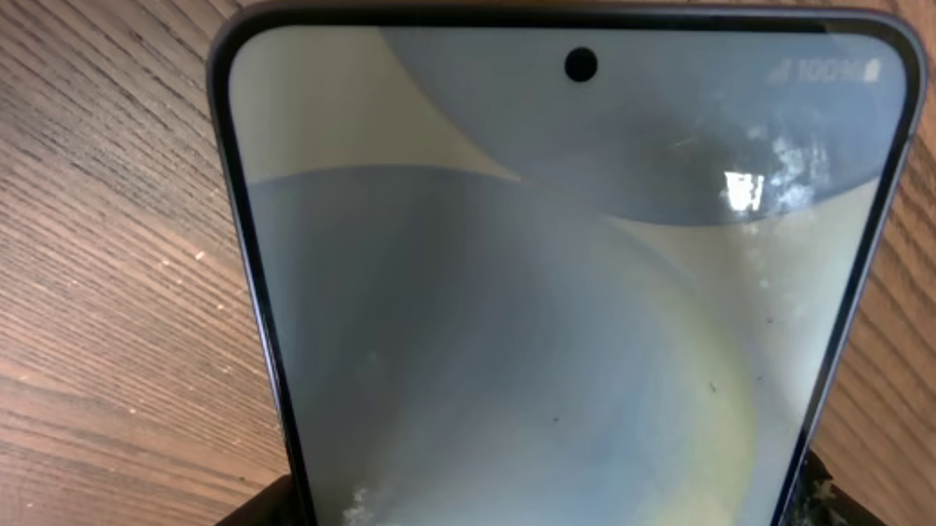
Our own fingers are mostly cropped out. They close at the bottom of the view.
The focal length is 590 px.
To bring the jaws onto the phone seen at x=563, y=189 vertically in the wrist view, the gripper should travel 54 mm up.
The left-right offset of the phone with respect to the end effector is 6 mm right.
